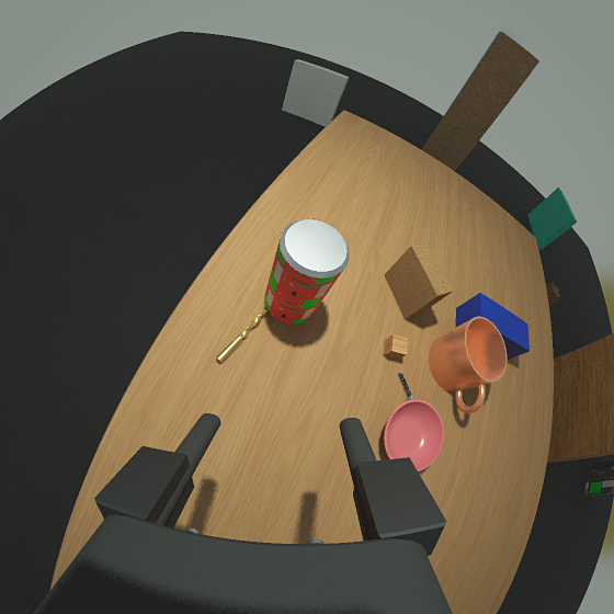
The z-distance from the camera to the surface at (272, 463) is 26.7 cm.
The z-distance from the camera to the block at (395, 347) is 33.6 cm.
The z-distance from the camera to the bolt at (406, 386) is 33.7 cm.
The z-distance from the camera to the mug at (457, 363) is 31.2 cm.
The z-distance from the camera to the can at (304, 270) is 23.1 cm.
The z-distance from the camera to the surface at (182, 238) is 124.6 cm.
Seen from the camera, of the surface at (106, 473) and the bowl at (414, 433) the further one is the bowl at (414, 433).
